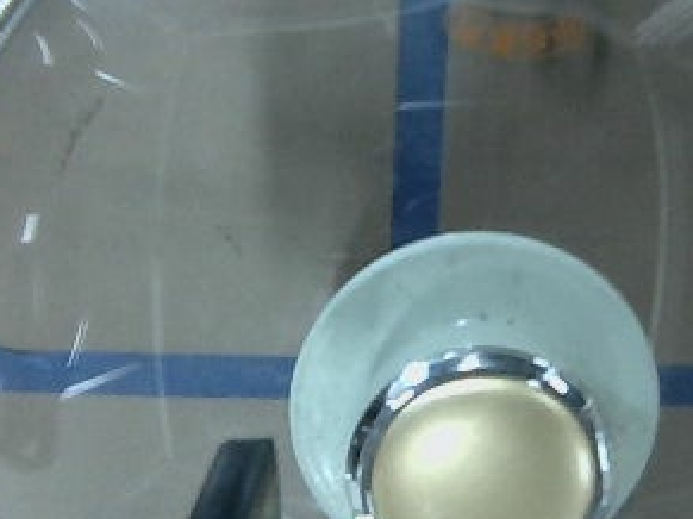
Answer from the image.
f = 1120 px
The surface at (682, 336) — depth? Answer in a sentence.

The camera sees the surface at (682, 336) at a depth of 24.4 cm.

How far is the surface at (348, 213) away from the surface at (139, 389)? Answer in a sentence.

The distance separating the surface at (348, 213) and the surface at (139, 389) is roughly 6.1 cm.

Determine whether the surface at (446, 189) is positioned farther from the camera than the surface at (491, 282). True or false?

True.

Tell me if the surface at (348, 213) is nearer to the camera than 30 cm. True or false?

True.

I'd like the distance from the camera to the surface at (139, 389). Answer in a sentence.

The distance between the lens and the surface at (139, 389) is 25.2 cm.

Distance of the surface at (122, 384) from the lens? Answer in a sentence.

In this image, the depth of the surface at (122, 384) is roughly 25.2 cm.

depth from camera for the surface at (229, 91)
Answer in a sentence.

The camera sees the surface at (229, 91) at a depth of 23.2 cm.

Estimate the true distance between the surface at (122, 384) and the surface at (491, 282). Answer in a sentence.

The distance of the surface at (122, 384) from the surface at (491, 282) is about 11.1 cm.

